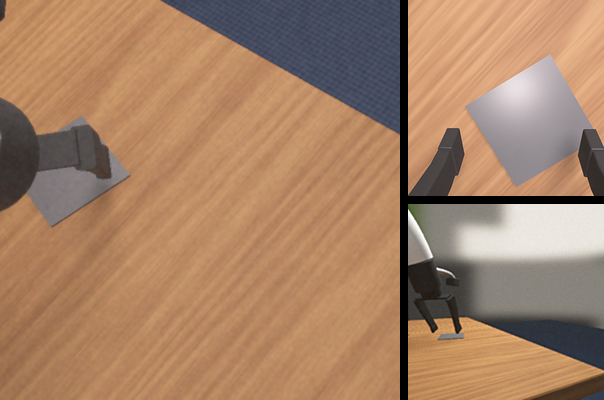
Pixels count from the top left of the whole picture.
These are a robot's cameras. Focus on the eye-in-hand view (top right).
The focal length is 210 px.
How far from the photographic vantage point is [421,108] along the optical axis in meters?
0.160

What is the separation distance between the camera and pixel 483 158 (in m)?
0.162

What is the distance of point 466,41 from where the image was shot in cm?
15.5

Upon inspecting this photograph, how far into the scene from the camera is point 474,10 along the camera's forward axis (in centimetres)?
15.3

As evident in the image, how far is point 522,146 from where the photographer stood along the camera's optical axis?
158mm

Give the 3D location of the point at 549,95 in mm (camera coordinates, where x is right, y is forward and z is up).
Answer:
(32, 154, 2)

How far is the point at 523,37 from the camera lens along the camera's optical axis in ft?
0.504

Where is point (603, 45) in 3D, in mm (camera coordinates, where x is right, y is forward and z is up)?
(72, 152, 39)

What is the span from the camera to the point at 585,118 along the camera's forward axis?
0.155 metres

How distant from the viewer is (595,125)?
157 mm

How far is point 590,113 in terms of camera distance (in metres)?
0.156
